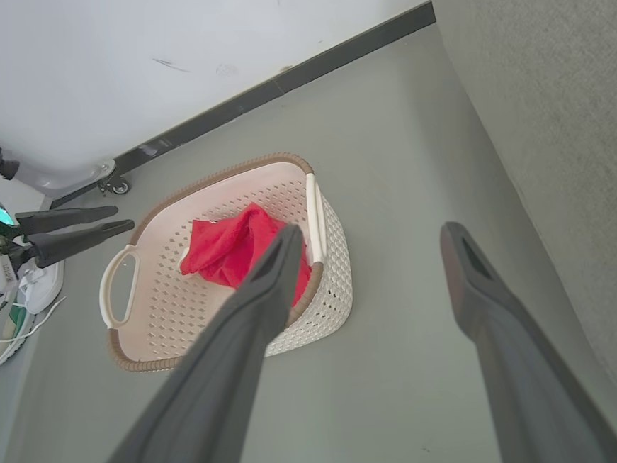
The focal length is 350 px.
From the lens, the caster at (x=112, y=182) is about 0.842m away.
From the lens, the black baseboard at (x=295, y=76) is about 0.723m away.
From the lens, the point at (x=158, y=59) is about 0.674m away.
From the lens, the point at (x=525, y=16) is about 0.183m away.
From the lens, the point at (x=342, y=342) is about 0.458m away.
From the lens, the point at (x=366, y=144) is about 0.589m away.
